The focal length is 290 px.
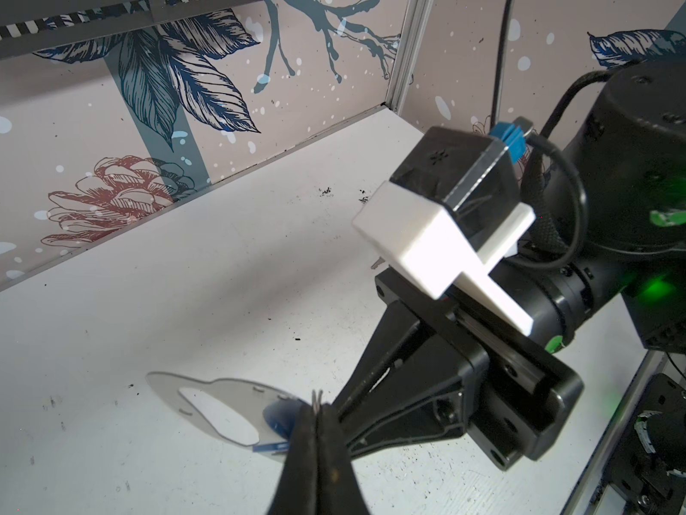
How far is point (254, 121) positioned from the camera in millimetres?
602

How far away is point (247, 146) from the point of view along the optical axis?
628 mm

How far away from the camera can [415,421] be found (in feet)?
0.535

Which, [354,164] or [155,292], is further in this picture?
[354,164]

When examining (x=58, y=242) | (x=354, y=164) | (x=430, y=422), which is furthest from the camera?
(x=354, y=164)

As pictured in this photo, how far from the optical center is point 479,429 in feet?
0.512

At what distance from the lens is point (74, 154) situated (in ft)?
1.349

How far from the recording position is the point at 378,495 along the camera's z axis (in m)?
0.365

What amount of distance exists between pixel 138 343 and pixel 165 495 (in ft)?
0.624

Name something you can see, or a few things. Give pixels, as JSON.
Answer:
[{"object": "blue tag", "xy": [278, 421]}]

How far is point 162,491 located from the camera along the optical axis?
330 millimetres

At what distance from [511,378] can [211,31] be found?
22.75 inches

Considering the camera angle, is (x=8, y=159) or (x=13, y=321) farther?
(x=13, y=321)

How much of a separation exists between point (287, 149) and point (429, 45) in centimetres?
41.8

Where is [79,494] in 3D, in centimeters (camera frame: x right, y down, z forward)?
(-31.1, 26.0, 31.5)

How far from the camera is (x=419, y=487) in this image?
37.6 cm

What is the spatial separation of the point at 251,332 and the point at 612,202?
42.2 cm

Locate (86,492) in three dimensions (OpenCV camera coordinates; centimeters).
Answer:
(-30.3, 25.9, 31.7)
